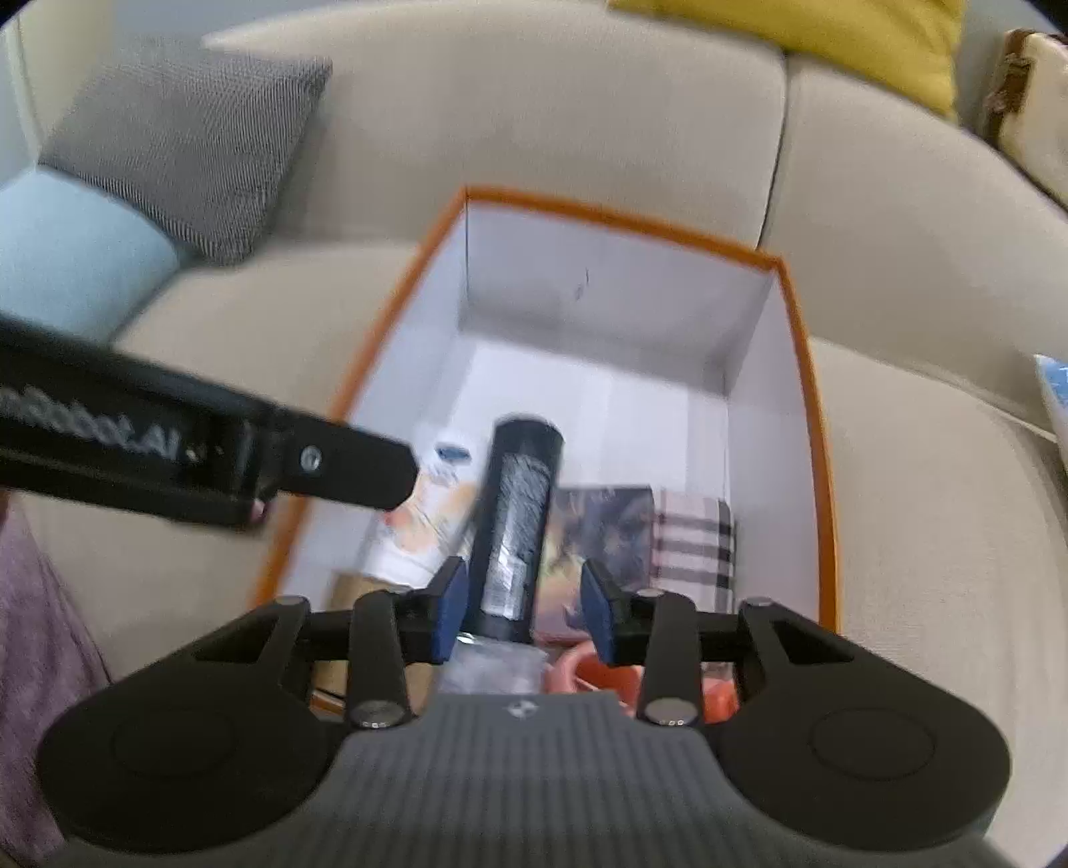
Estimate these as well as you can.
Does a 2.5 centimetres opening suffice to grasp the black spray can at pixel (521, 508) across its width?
Nope.
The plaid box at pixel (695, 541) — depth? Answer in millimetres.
278 millimetres.
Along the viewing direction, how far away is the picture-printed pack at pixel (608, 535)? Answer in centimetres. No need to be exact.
26 centimetres.
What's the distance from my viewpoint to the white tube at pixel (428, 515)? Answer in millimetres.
285 millimetres.
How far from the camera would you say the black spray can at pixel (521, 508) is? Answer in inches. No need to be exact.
11 inches.
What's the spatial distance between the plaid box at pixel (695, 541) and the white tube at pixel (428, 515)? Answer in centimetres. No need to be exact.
16 centimetres.
